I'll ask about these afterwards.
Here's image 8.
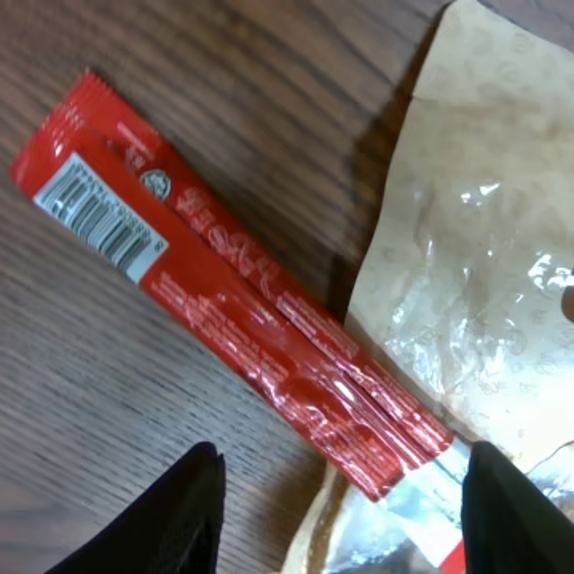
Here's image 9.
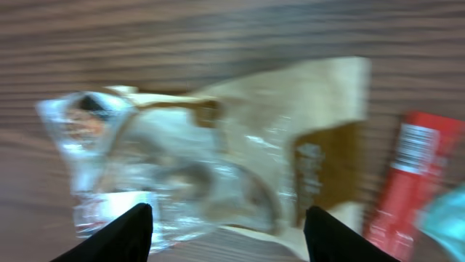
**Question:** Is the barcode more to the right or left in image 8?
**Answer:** left

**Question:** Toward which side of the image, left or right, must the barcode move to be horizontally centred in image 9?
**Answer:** left

